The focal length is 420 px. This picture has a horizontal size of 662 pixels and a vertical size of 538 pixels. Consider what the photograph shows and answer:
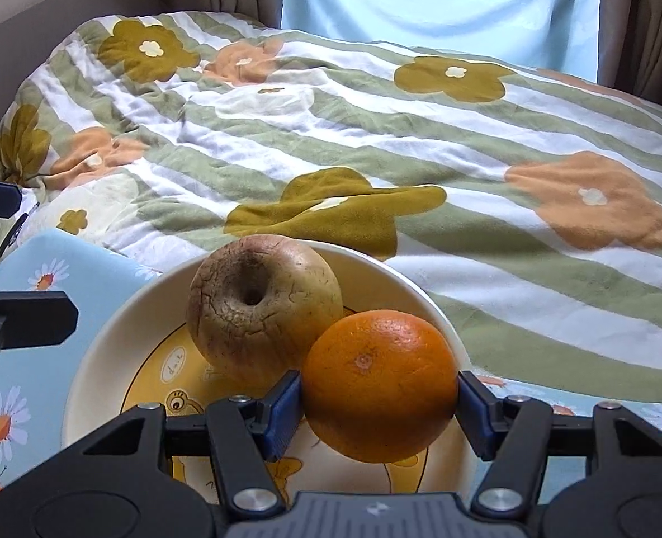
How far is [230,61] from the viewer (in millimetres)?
1073

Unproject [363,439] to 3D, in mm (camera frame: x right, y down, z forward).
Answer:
(9, 50, 116)

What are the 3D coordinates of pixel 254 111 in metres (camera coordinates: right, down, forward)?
(-0.171, -0.342, 0.853)

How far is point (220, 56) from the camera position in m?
1.10

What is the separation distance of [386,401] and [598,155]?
0.73m

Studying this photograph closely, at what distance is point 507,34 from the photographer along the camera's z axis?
1.11m

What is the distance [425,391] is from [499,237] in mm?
437

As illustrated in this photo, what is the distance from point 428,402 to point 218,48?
4.287 ft

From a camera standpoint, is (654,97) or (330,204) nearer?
(330,204)

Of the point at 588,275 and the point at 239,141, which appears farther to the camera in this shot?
the point at 239,141

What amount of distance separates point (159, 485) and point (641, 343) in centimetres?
50.0

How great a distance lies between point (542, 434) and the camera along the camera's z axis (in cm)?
7.3

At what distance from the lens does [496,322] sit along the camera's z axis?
1.424 ft

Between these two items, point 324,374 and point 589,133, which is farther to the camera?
point 589,133

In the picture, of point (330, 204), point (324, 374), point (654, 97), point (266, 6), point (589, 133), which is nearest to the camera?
point (324, 374)

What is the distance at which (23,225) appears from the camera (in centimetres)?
67.6

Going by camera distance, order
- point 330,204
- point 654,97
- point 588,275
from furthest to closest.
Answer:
1. point 654,97
2. point 330,204
3. point 588,275

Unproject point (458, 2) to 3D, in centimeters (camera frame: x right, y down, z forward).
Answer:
(38.7, -87.4, 110.8)

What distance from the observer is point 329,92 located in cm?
84.5

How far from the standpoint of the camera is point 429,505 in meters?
0.05

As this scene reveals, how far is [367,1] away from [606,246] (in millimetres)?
1204

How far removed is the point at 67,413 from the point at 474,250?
467mm

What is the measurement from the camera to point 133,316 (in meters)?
0.22
